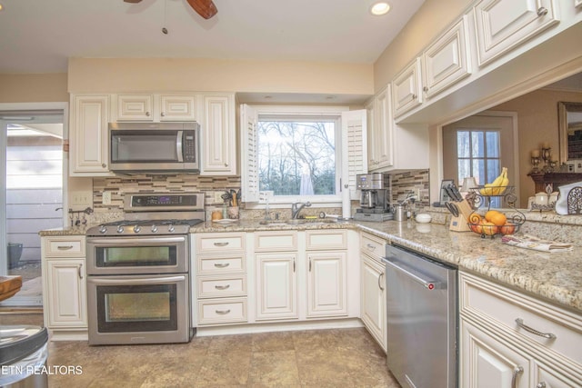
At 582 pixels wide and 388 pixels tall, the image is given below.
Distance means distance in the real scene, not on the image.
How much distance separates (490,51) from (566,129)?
55 centimetres

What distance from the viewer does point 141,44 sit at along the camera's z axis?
7.41 ft

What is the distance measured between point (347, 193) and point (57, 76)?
10.7ft

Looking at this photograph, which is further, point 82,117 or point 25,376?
point 82,117

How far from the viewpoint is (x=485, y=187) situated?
159cm

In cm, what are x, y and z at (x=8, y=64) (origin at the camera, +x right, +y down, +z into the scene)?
(-274, -126, 253)

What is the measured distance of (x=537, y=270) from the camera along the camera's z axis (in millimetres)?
831

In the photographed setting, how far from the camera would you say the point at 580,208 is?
1186 millimetres

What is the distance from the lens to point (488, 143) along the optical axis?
1.76m

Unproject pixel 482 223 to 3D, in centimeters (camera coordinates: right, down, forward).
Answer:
(103, 16, 140)

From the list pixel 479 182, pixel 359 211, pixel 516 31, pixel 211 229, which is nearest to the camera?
pixel 516 31

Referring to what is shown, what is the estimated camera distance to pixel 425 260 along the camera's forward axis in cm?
124

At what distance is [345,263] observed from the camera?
223cm

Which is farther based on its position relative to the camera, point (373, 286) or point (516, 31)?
point (373, 286)

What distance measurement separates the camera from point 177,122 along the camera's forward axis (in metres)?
2.42

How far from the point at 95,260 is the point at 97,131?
119 cm

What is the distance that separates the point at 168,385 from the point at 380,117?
2.65 metres

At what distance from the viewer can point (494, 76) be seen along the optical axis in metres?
1.33

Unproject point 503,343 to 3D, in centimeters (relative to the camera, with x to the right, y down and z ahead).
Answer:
(70, 49, 86)

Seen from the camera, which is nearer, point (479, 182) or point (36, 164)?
point (479, 182)

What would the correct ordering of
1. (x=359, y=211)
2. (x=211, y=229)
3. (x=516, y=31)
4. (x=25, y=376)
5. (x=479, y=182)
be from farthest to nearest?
(x=359, y=211), (x=211, y=229), (x=479, y=182), (x=516, y=31), (x=25, y=376)

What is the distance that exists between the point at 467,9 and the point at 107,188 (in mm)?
3224

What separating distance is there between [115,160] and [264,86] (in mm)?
1515
